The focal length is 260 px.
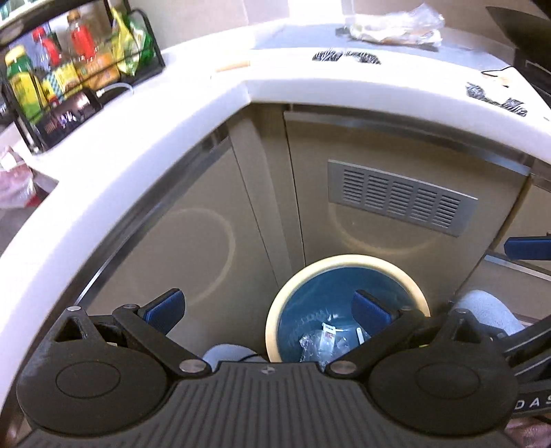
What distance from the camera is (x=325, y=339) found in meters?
0.600

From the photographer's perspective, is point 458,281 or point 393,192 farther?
point 458,281

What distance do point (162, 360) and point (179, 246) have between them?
0.822ft

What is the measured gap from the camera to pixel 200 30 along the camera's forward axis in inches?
18.63

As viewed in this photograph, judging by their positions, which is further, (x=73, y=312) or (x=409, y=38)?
(x=409, y=38)

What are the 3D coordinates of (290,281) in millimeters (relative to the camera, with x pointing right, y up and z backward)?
(38, -99, -479)

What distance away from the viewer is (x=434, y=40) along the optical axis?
1.038ft

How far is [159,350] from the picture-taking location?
66 millimetres

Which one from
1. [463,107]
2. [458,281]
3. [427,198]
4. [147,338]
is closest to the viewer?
[147,338]

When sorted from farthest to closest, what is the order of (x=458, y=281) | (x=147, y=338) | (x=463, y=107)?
(x=458, y=281)
(x=463, y=107)
(x=147, y=338)

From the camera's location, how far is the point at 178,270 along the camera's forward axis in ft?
0.998

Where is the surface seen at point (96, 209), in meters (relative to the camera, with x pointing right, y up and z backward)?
(-0.147, 0.016, -0.181)

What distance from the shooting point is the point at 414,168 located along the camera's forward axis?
0.982ft

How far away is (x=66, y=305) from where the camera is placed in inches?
6.75

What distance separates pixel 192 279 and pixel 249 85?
27.2 centimetres

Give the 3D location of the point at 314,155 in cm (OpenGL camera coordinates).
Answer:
(6.5, 11.0, -37.2)

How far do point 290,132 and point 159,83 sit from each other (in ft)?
1.065

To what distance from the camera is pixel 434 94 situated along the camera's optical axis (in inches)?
7.74

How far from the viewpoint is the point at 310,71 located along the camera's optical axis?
0.843 feet

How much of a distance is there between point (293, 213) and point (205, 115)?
28.3 centimetres

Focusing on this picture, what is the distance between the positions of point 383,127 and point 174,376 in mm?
324

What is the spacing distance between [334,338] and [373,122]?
52.5 centimetres

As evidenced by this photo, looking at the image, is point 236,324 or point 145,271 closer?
point 145,271
